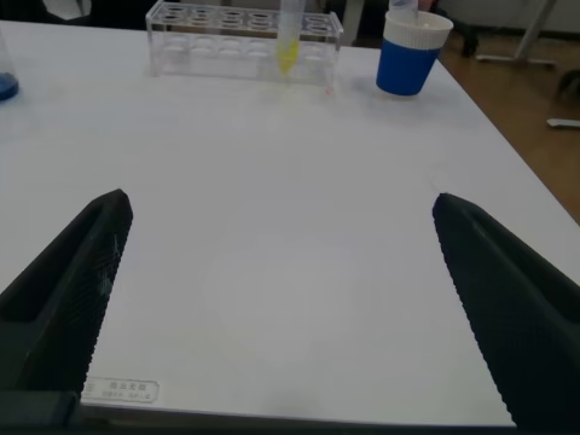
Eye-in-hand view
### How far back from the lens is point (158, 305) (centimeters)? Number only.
24.9

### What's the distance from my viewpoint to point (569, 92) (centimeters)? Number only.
255.1

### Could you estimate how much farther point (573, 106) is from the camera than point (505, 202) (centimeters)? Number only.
200.8

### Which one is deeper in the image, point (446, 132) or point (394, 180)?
point (446, 132)

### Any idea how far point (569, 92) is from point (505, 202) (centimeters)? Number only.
274.1

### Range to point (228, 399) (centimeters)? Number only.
21.1

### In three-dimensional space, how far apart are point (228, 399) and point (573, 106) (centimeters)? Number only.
282.4

